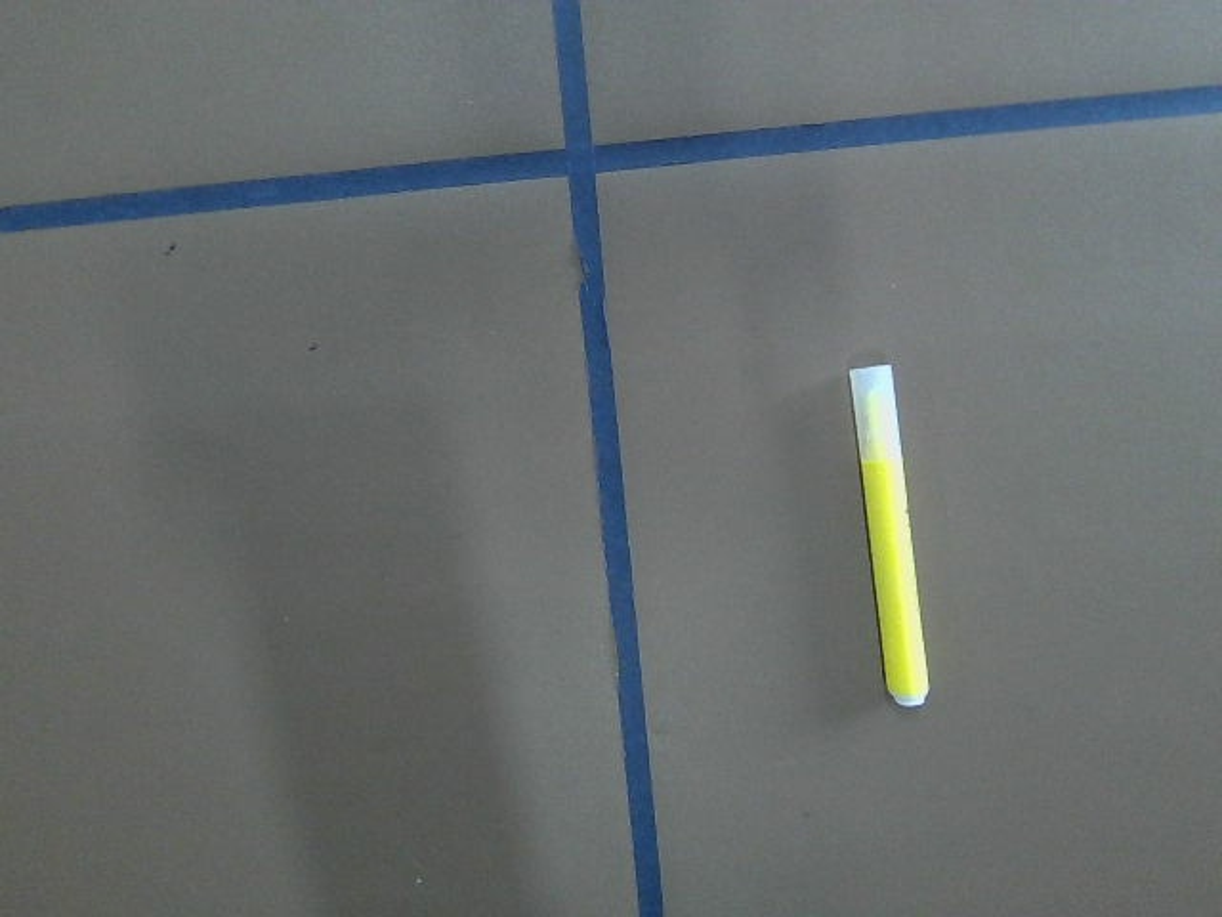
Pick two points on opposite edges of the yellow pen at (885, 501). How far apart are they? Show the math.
Physical span ≈ 13.3 cm
Opposite edges: (870, 368), (910, 706)
Span in pixels = sqrt((910 - 870)^2 + (706 - 368)^2) = 340 px
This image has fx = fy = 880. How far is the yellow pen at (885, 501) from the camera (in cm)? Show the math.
Depth = focal length * physical span / span in pixels = 880 * 13.3 / 340 = 34.4 cm
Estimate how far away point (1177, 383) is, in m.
0.34
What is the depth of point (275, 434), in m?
0.34
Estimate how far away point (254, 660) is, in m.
0.35
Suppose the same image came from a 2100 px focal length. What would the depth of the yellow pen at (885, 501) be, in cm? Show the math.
Depth = focal length * physical span / span in pixels = 2100 * 13.3 / 340 = 82.1 cm
